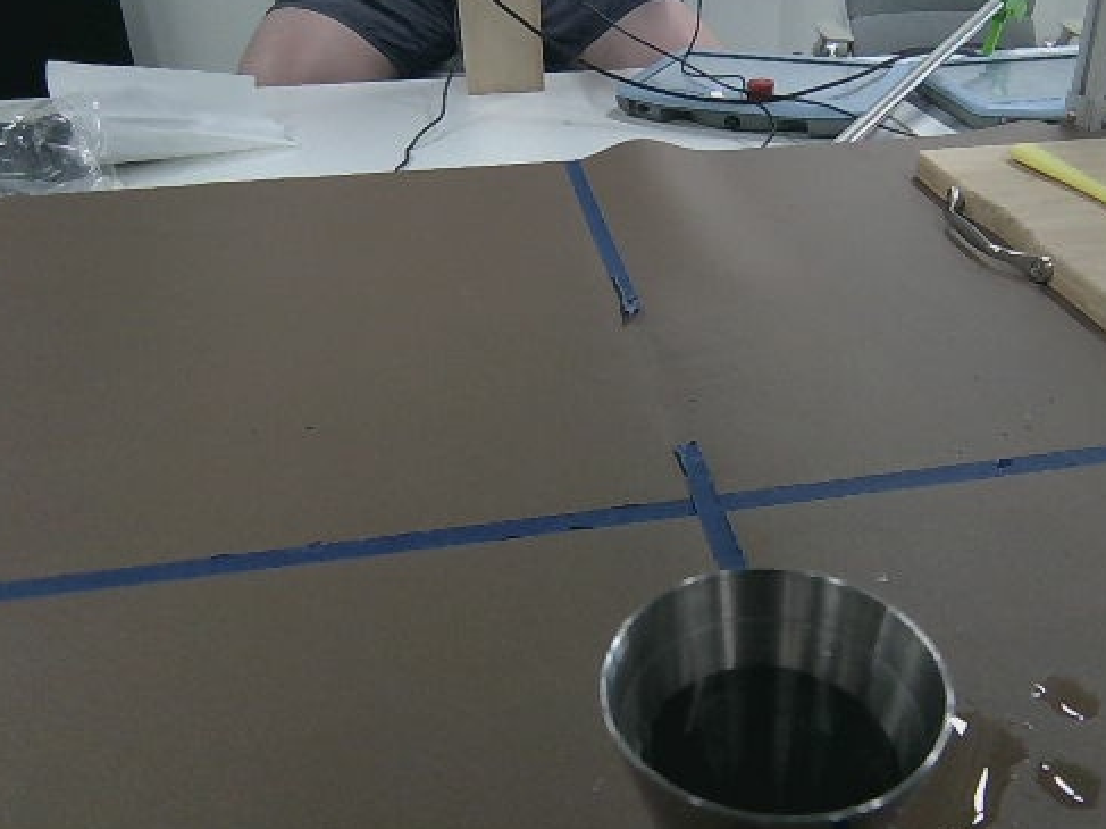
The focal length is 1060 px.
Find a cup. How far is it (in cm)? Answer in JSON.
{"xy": [780, 707], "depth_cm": 16.8}
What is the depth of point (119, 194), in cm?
66.3
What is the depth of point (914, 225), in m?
0.608
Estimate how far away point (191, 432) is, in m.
0.421
